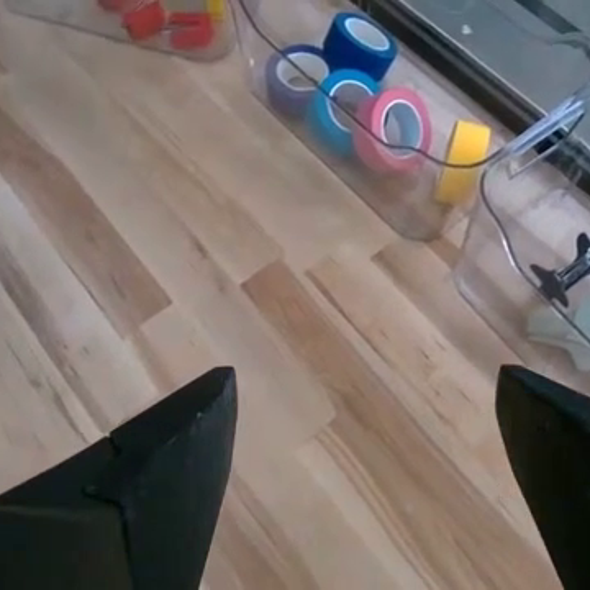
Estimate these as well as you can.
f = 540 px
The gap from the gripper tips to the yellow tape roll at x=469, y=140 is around 12.5in.
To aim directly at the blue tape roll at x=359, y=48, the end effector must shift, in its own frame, up.
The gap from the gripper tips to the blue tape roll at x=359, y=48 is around 15.8in.
